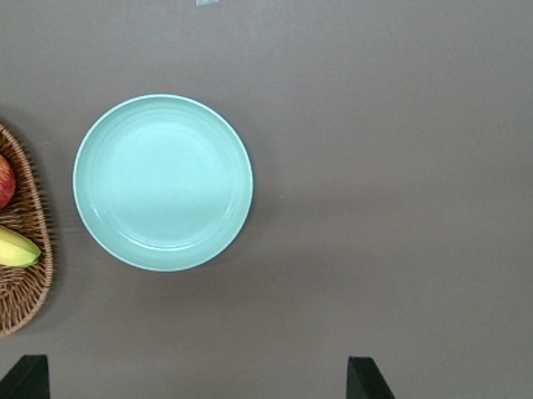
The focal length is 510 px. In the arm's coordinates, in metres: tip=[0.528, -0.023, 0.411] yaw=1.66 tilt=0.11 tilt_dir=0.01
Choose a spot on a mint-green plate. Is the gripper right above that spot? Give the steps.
Mint-green plate: pixel (163, 181)
Going straight down, the gripper lands at: (225, 159)
Error right in the image: about -0.071 m
Error up in the image: about -0.025 m
Image right, in the arm's axes = (cos(yaw), sin(yaw)) = (cos(1.66), sin(1.66)) = (-0.089, 0.996)
Image up, in the arm's axes = (-sin(yaw), cos(yaw)) = (-0.996, -0.089)
Move = error right * image right + error up * image up = -0.071 * (-0.089, 0.996) + (-0.025) * (-0.996, -0.089) = (0.031, -0.068) m
Goal = tip + move = (0.528, -0.023) + (0.031, -0.068) = (0.559, -0.091) m
Distance to move = sqrt(0.031^2 + (-0.068)^2) = 0.075 m
Lined up (within 0.02 m)? 0.075 >= 0.02, so no
